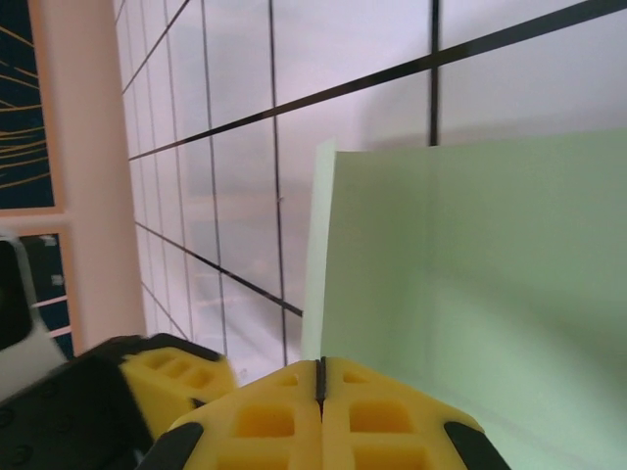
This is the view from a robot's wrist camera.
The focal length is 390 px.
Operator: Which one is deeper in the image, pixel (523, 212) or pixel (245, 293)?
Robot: In this photo, of pixel (245, 293) and pixel (523, 212), the more distant one is pixel (245, 293).
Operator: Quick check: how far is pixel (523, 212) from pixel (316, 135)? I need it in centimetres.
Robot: Between pixel (523, 212) and pixel (316, 135), the distance is 9.4 centimetres.
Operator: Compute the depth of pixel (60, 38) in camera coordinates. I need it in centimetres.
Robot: In camera coordinates, pixel (60, 38) has a depth of 58.6 centimetres.
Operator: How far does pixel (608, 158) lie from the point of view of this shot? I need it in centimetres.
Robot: Pixel (608, 158) sits 7.8 centimetres from the camera.
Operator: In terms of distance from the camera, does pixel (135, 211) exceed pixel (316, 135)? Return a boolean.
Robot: true
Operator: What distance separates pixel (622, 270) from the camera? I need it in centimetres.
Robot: Seen from the camera, pixel (622, 270) lies at a depth of 7.8 centimetres.
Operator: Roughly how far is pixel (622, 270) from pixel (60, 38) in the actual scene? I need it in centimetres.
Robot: From pixel (622, 270) to pixel (60, 38) it is 74.7 centimetres.
